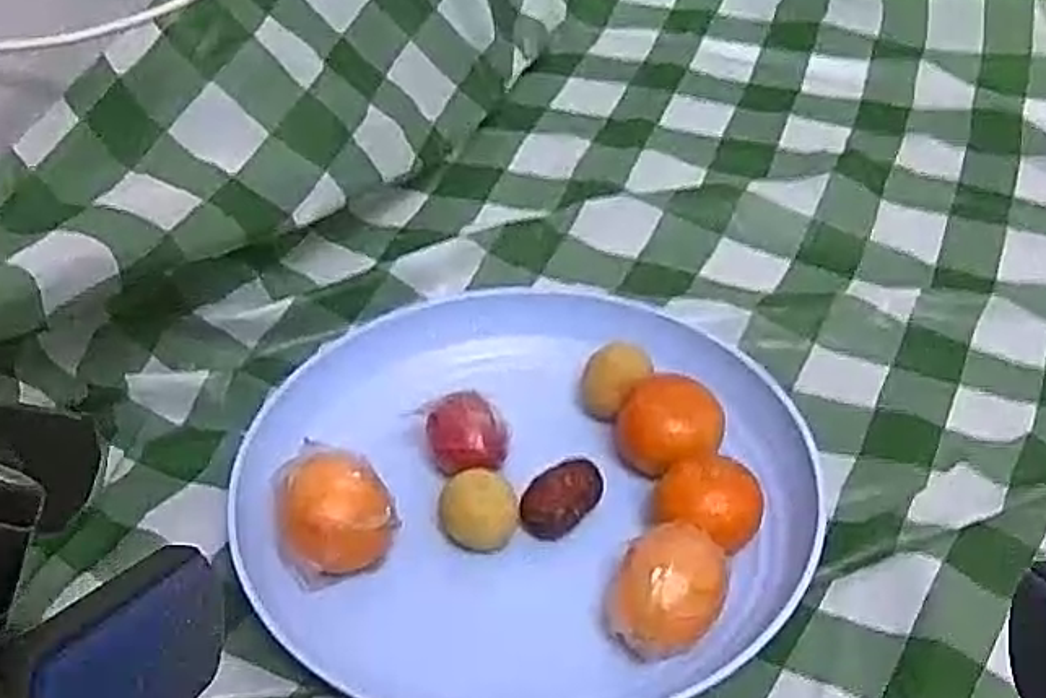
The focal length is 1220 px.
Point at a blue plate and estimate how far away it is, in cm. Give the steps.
Position in the image: (479, 646)
Opposite edges: (230, 514), (825, 514)
Size in pixels = 825 − 230 = 595 px
True size ≈ 19.8 cm
Depth = focal length × true size ÷ size in pixels = 1220 × 19.8 ÷ 595 = 40.6 cm
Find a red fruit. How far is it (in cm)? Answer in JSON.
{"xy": [469, 433], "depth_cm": 41.2}
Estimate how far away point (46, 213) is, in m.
0.40
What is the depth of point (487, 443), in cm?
41.2
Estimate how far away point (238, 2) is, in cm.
49.9
